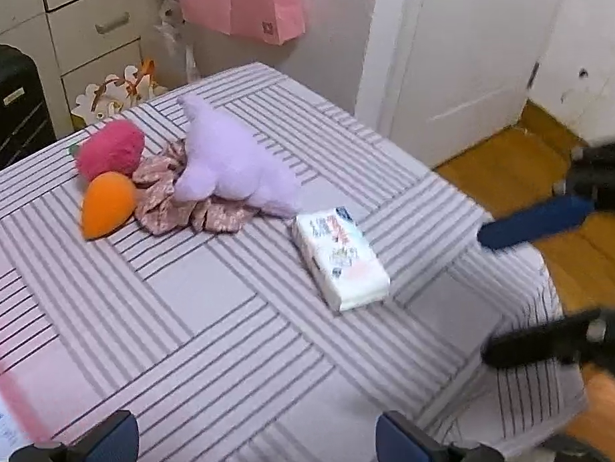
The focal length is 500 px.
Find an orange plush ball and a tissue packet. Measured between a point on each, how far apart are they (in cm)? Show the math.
Orange plush ball: pixel (110, 213), depth ≈ 35.6 cm
Tissue packet: pixel (340, 260), depth ≈ 34.0 cm
Offset across the image ≈ 17.0 cm
Depth offset = 35.6 − 34.0 = 1.6 cm
Total distance = √(offset across the image² + depth offset²) = √(17.0² + 1.6²) = 17.1 cm
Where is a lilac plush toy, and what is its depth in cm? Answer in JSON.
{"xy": [240, 164], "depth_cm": 33.8}
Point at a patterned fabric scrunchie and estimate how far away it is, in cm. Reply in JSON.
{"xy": [178, 210], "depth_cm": 35.2}
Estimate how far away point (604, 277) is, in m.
1.202
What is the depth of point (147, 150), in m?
0.434
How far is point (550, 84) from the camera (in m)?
1.399
